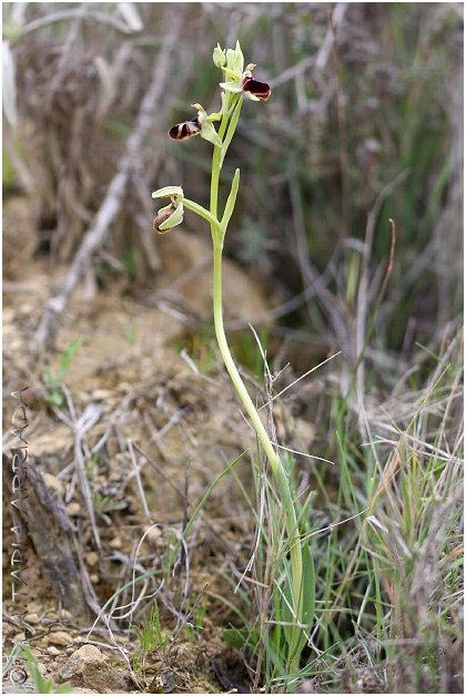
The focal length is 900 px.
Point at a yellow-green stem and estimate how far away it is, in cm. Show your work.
Pixel: (254, 415)
Edges: (223, 118), (299, 667)
Span in pixels = sqrt((299 - 223)^2 + (667 - 118)^2) = 554 px
Physical span: about 22.0 cm
Depth = focal length * physical span / span in pixels = 900 * 22.0 / 554 = 35.7 cm
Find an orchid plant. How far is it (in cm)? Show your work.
Pixel: (219, 227)
Edges: (214, 50), (294, 671)
Span in pixels = sqrt((294 - 214)^2 + (671 - 50)^2) = 626 px
Physical span: about 24.6 cm
Depth = focal length * physical span / span in pixels = 900 * 24.6 / 626 = 35.4 cm
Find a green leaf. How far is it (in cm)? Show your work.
Pixel: (306, 605)
Edges: (291, 661), (306, 544)
Span in pixels = sqrt((306 - 291)^2 + (661 - 544)^2) = 118 px
Physical span: about 4.9 cm
Depth = focal length * physical span / span in pixels = 900 * 4.9 / 118 = 37.4 cm
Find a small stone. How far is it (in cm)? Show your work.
Pixel: (92, 672)
Edges: (66, 662), (125, 684)
Span in pixels = sqrt((125 - 66)^2 + (684 - 662)^2) = 63 px
Physical span: about 2.6 cm
Depth = focal length * physical span / span in pixels = 900 * 2.6 / 63 = 37.1 cm
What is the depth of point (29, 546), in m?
0.424
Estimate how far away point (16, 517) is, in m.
0.426
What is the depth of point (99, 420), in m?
0.478
